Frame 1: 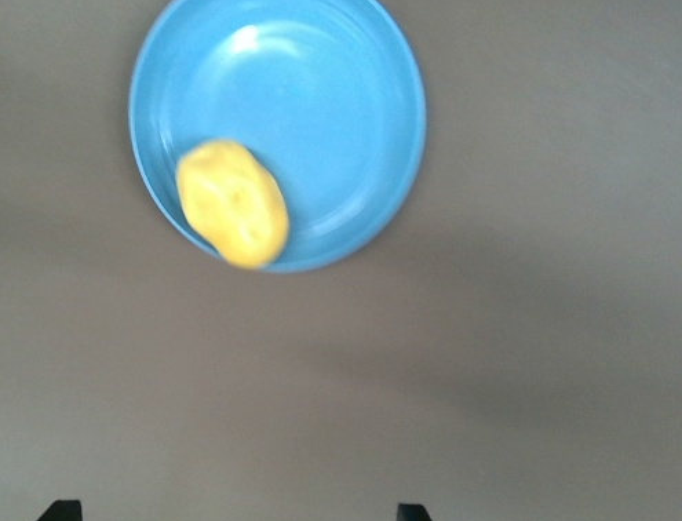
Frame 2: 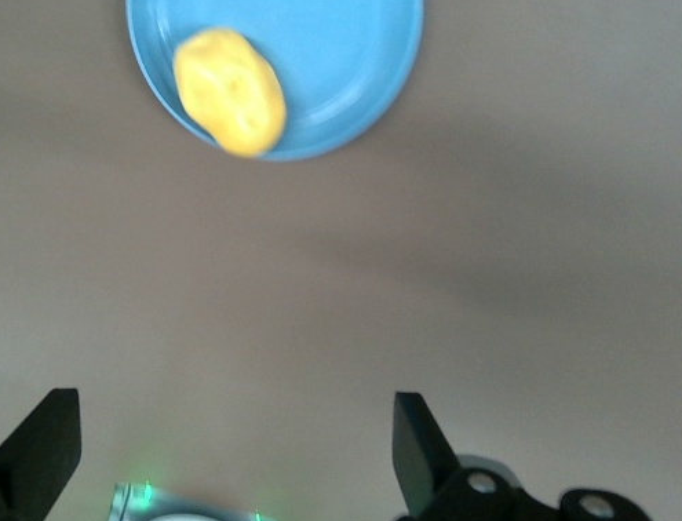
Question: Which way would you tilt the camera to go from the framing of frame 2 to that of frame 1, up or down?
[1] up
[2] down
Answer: 1

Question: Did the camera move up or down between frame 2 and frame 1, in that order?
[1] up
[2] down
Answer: 1

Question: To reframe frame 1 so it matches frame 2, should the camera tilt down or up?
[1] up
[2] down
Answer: 2

